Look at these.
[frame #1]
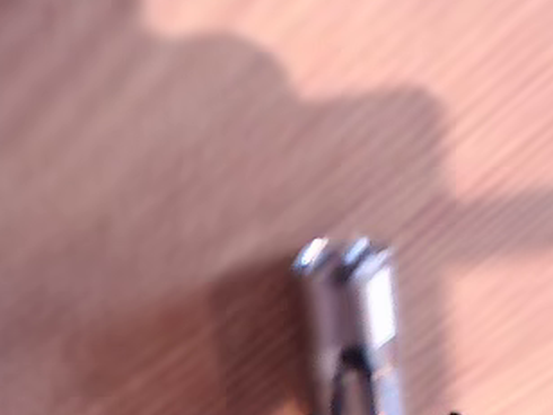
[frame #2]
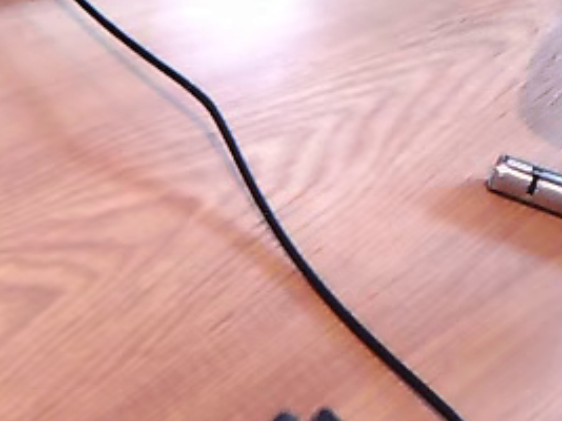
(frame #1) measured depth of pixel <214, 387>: 17.5 centimetres
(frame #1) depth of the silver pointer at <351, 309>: 16.4 centimetres
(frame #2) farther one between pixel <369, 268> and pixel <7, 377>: pixel <369, 268>
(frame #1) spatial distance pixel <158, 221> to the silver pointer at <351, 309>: 4.3 centimetres
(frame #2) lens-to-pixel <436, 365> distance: 36.9 centimetres
